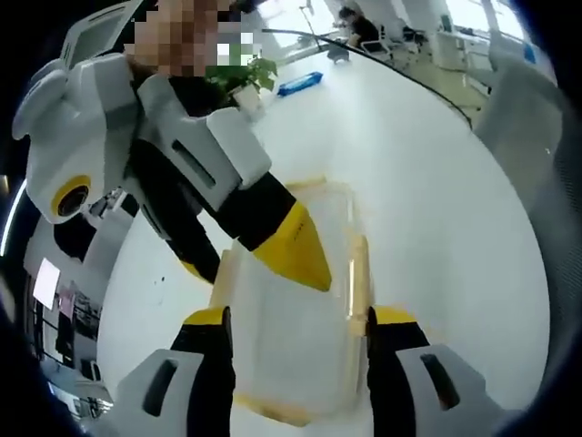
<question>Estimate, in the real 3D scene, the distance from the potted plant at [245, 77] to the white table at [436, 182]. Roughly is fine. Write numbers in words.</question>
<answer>Twenty-four inches.</answer>
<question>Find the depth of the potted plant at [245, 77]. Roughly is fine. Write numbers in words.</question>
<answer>Nineteen inches.</answer>
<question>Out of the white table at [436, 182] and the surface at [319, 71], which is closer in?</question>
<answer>The white table at [436, 182].</answer>
